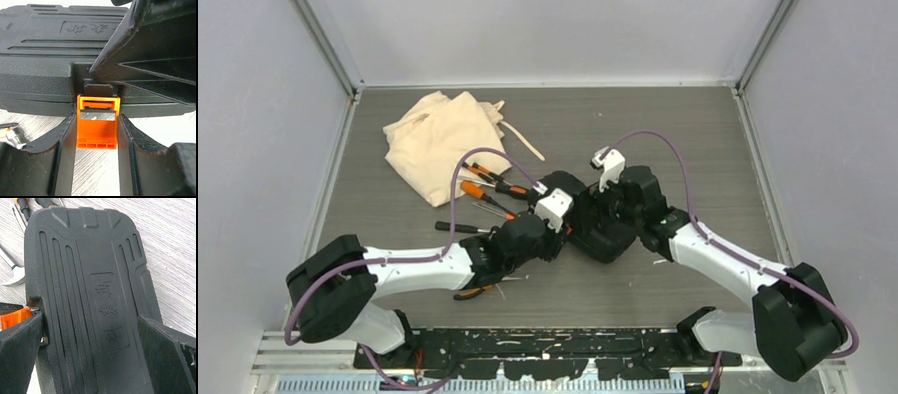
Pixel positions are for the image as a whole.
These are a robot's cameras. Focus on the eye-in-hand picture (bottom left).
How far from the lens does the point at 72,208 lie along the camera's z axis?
17.7 cm

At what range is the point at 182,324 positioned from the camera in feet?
0.758

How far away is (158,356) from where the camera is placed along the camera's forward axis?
104mm

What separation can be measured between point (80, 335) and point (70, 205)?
245 millimetres

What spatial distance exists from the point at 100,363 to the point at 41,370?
5.4cm

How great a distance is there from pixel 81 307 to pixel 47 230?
85 millimetres

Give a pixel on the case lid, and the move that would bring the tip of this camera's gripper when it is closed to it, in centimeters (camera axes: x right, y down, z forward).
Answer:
[86, 279], offset (-0.4, -3.6, 1.5)

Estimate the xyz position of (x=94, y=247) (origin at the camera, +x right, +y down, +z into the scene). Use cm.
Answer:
(-0.3, -5.3, 17.6)

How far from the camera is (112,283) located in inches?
6.86

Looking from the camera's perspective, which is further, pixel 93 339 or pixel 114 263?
pixel 114 263

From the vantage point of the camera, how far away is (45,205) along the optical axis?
10.40 inches

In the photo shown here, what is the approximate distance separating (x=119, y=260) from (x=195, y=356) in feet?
0.439

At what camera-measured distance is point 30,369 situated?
0.387 ft

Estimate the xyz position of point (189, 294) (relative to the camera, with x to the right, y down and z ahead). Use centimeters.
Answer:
(13.3, -0.2, 23.5)

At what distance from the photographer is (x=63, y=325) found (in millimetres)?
144

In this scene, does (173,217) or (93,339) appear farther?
(173,217)

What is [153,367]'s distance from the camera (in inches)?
4.43
